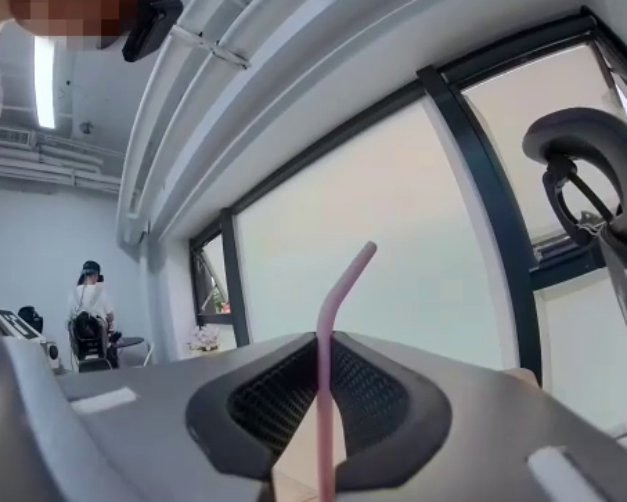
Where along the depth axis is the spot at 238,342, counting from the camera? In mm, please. Roughly 1526 mm.
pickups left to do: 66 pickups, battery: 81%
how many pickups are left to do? there are 66 pickups left to do.
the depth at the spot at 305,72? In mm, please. Maybe 757 mm.
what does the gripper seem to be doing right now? it seems to be holding up a bendy straw, maybe to move it somewhere.
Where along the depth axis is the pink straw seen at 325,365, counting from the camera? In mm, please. It's 104 mm away.
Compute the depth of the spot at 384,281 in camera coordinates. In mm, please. About 879 mm from the camera.
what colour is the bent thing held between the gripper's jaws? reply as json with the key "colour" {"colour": "pink"}
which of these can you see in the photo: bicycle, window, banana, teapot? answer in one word window
